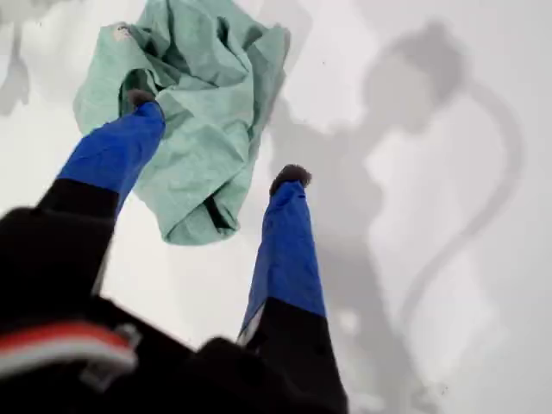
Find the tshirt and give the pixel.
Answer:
[216, 86]

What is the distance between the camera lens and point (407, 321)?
255 millimetres

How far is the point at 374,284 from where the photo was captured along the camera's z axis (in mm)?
261

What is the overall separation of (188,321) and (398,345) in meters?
0.165

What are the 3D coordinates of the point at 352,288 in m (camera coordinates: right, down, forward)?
(0.050, 0.052, 0.268)

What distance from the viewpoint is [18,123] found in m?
0.436

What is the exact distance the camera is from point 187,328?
0.341 meters

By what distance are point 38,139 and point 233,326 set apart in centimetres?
27.8

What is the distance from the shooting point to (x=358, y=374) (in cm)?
27.7

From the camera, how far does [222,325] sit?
1.063 ft

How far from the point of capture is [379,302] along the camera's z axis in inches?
10.29

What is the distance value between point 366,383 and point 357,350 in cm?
2.2

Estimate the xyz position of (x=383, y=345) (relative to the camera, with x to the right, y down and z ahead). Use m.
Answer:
(0.069, 0.086, 0.265)

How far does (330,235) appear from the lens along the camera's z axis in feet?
0.879
